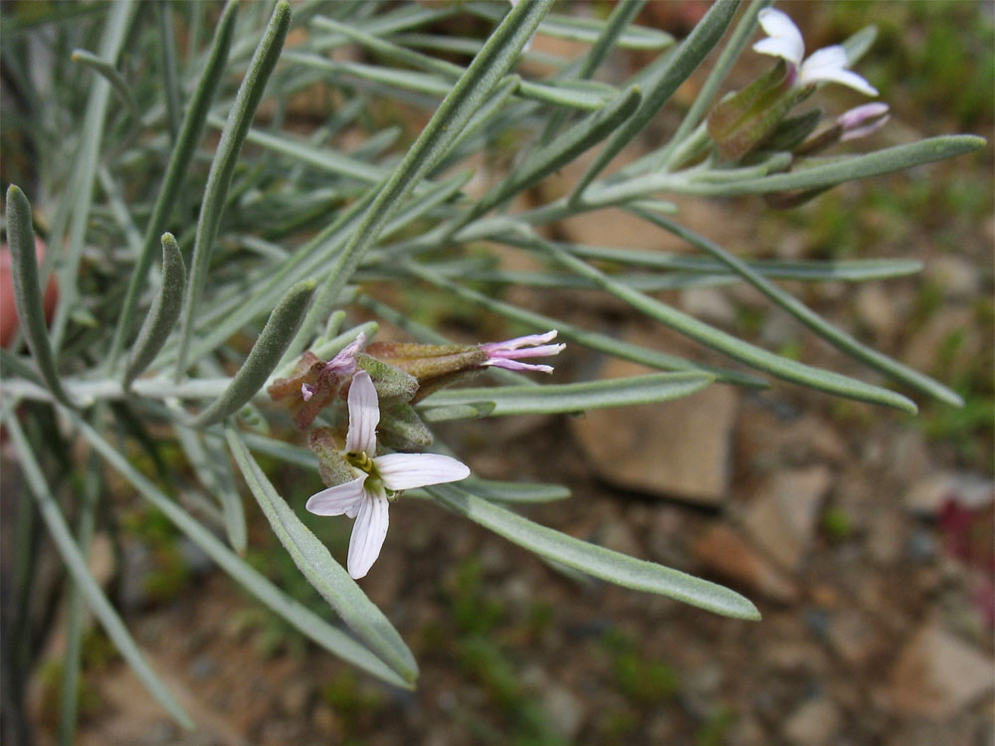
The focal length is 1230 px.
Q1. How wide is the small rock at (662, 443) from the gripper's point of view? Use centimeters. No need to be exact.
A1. about 7 cm

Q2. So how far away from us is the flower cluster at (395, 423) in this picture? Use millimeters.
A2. about 122 mm

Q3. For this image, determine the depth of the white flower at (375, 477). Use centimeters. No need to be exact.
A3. about 12 cm

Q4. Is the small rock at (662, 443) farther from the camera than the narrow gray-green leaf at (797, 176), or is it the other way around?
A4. the small rock

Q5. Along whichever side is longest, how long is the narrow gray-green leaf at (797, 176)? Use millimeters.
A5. about 44 mm

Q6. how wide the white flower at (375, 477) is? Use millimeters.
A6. about 19 mm

